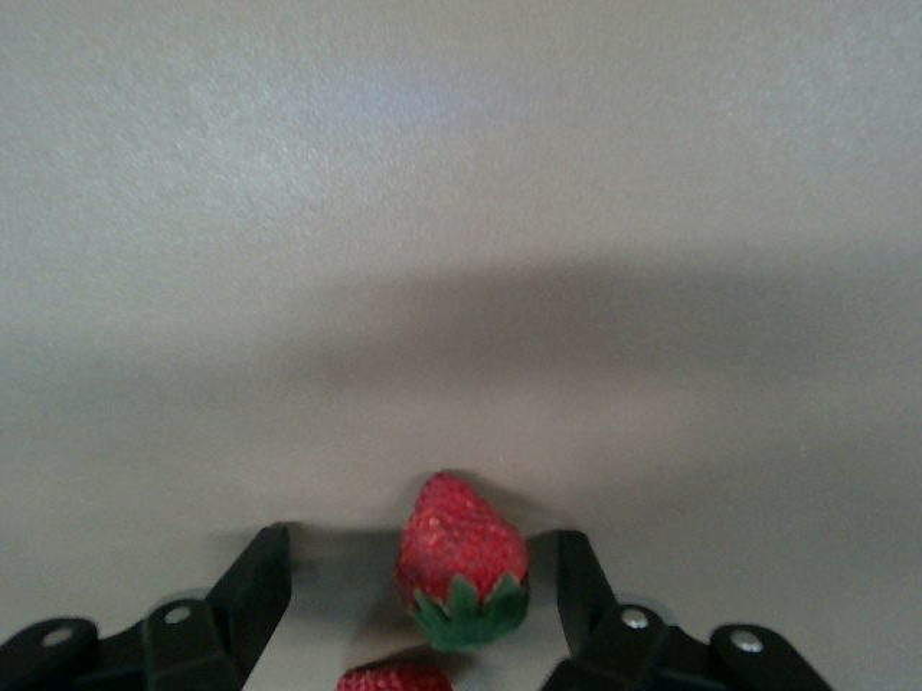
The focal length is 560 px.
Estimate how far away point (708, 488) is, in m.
0.14
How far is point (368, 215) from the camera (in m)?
0.13
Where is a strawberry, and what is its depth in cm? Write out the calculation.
Pixel: (463, 562)
Endpoints: (417, 500), (505, 633)
Span in the image = sqrt((505 - 417)**2 + (633 - 500)**2) = 159 px
Actual span ~ 3.7 cm
Depth = focal length * actual span / span in the image = 560 * 3.7 / 159 = 13.0 cm
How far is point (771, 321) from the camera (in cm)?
13.4
